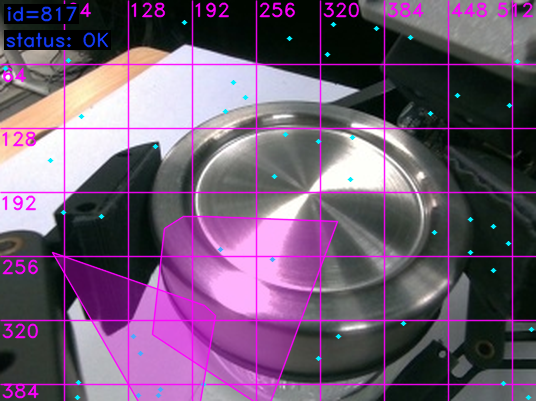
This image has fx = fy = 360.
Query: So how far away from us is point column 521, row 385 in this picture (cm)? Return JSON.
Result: {"answer_cm": 23.2}
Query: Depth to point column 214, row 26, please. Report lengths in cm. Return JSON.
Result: {"answer_cm": 123.0}
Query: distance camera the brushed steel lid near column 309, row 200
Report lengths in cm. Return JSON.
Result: {"answer_cm": 8.7}
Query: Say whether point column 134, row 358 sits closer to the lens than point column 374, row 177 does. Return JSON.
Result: {"answer": false}
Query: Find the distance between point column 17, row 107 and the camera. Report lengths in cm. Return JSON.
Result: {"answer_cm": 145.3}
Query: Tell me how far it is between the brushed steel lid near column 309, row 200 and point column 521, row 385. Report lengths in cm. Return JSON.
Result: {"answer_cm": 24.6}
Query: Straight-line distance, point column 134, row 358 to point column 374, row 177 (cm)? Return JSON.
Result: {"answer_cm": 22.2}
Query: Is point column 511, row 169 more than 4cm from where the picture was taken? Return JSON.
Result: {"answer": true}
